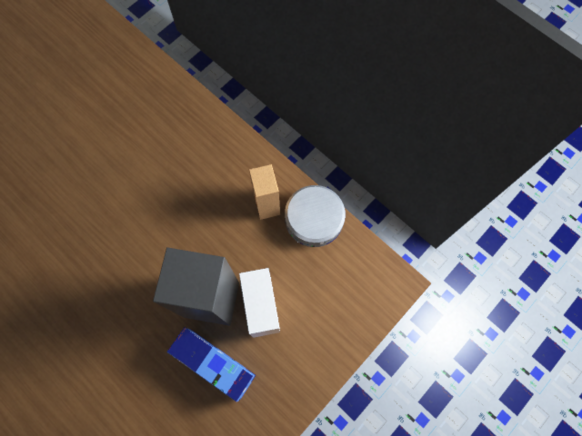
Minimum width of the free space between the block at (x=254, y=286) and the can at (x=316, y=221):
6.4 centimeters
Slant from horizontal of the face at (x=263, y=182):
0 deg
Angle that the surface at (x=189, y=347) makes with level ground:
0 deg
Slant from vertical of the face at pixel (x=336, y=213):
90 deg
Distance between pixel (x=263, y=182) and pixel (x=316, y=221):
10.2 centimeters
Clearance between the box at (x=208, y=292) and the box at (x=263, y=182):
9.7 centimeters
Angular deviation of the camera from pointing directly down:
17 deg
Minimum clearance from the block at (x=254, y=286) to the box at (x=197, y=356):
3.8 centimeters
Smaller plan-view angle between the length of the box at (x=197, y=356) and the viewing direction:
57 deg
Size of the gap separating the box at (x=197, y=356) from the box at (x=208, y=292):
1.4 centimeters
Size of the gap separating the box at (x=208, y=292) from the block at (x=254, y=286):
0.7 centimeters
